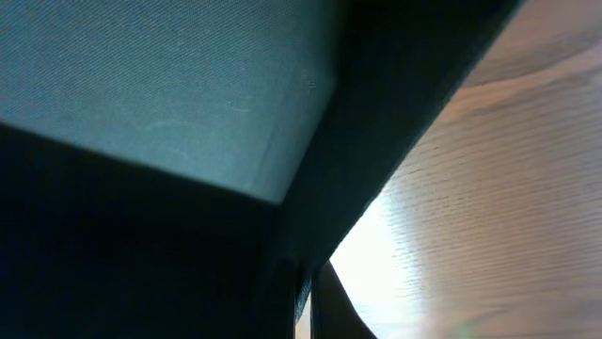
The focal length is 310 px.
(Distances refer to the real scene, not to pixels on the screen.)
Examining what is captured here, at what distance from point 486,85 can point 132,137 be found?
0.16 metres

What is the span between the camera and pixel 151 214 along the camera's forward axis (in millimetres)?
176

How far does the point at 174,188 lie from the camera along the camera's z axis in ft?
0.54

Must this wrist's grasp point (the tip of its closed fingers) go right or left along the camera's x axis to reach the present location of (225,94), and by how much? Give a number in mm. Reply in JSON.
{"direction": "left", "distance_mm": 31}

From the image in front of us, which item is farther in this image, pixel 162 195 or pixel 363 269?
pixel 363 269

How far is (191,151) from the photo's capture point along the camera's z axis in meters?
0.15

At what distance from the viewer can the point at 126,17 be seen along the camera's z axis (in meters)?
0.11

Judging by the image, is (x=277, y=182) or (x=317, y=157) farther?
(x=277, y=182)

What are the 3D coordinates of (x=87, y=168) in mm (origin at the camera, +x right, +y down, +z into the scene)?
(-110, 0, 157)

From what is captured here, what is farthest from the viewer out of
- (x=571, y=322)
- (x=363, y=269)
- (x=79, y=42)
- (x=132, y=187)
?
(x=571, y=322)

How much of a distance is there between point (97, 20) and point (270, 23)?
6.5 cm

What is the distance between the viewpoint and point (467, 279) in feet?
0.68

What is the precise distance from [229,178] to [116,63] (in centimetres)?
7.0

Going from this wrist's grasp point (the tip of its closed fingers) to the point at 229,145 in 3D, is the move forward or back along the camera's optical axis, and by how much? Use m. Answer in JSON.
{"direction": "forward", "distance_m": 0.050}

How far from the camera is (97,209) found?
6.89 inches

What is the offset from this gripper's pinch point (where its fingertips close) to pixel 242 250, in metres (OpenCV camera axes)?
(-0.035, 0.017, 0.096)

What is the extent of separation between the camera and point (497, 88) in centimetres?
12.6

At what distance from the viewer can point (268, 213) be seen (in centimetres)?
17.1

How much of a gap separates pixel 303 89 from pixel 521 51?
3.36 inches

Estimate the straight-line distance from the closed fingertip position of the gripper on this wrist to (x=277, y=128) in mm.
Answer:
69

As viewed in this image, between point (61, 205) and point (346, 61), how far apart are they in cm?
17.6

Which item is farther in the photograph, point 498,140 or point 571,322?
point 571,322

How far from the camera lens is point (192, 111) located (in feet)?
0.44

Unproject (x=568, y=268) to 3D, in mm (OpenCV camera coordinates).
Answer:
(175, 65, 196)

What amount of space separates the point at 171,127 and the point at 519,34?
5.79 inches

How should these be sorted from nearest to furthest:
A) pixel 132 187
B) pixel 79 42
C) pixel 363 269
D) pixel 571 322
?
pixel 79 42 → pixel 132 187 → pixel 363 269 → pixel 571 322

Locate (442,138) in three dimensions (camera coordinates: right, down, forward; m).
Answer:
(0.067, -0.013, 0.141)
